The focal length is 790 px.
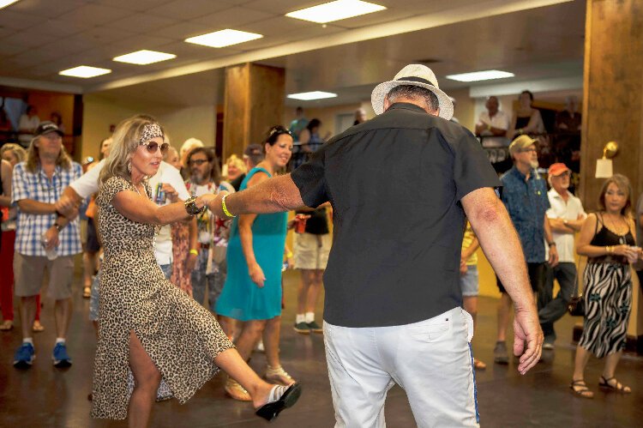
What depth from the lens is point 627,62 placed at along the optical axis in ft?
22.2

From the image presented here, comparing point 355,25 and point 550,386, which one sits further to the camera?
point 355,25

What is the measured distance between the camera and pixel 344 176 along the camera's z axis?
234 cm

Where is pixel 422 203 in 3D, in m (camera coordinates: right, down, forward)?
(0.29, -0.03, 2.23)

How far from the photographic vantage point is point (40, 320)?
23.6 feet

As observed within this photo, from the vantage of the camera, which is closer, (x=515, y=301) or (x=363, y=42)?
(x=515, y=301)

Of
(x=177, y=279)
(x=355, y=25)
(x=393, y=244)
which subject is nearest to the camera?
(x=393, y=244)

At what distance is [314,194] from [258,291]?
2306 mm

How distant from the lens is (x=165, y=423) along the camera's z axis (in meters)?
4.17

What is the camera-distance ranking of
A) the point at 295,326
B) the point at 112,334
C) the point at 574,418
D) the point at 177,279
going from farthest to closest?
the point at 295,326
the point at 177,279
the point at 574,418
the point at 112,334

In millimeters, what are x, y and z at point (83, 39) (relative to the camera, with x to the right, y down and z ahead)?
(-3538, -2588, 11680)

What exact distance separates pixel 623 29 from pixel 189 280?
4306 millimetres

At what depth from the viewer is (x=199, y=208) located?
309 cm

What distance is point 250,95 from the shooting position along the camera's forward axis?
40.4 ft

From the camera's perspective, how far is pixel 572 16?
336 inches

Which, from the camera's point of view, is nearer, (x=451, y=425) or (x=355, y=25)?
(x=451, y=425)

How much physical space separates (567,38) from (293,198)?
817 centimetres

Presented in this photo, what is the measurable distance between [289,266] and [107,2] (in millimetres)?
4786

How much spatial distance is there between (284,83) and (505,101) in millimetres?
5417

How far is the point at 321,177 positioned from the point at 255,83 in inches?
397

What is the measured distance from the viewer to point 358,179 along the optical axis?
7.55 feet

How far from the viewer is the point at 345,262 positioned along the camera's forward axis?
7.57 ft

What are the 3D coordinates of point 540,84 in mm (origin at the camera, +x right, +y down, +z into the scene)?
(4140, -2446, 14844)
